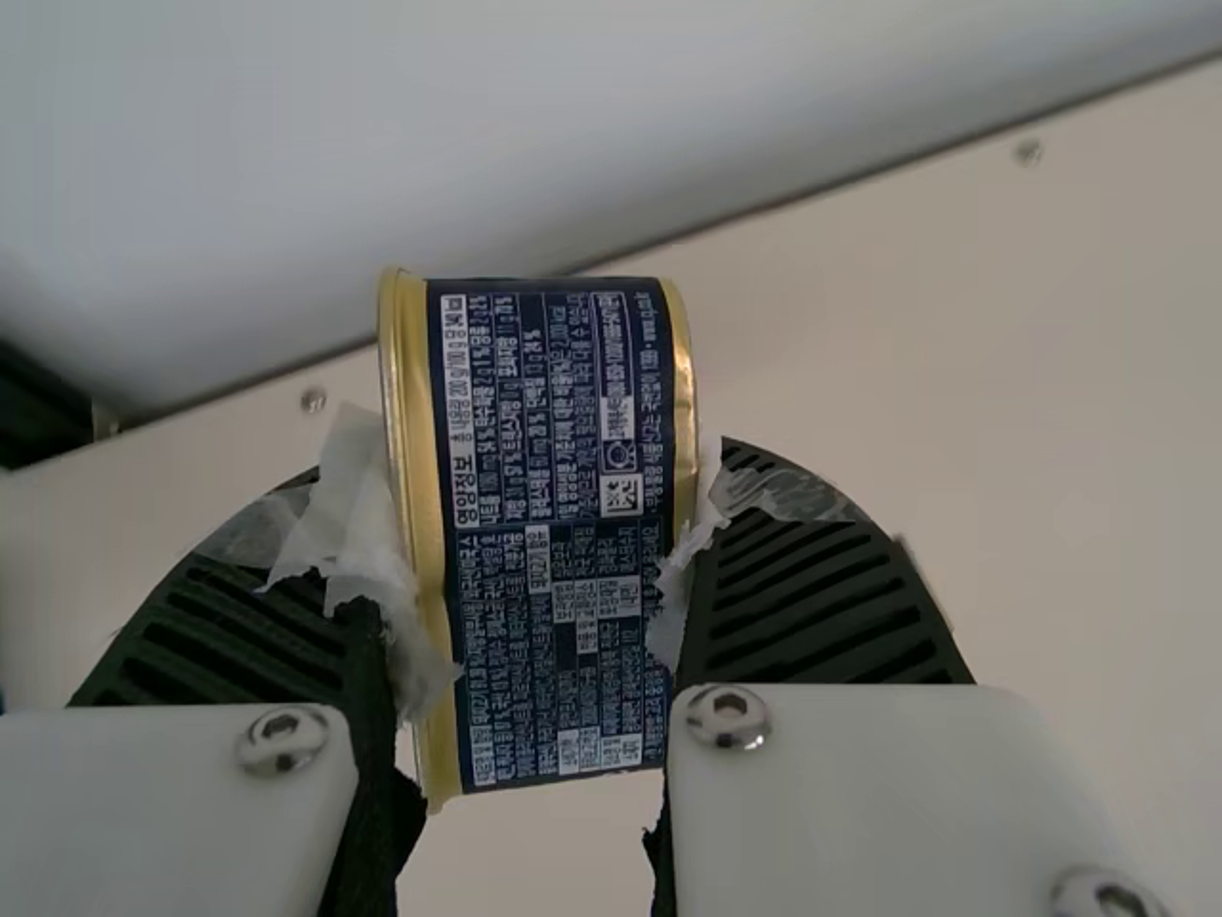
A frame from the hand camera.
In the real world, how long is the can near [541, 396]?
7.8 centimeters
Not the length, the width: how wide is the can near [541, 396]?
4.2 centimeters
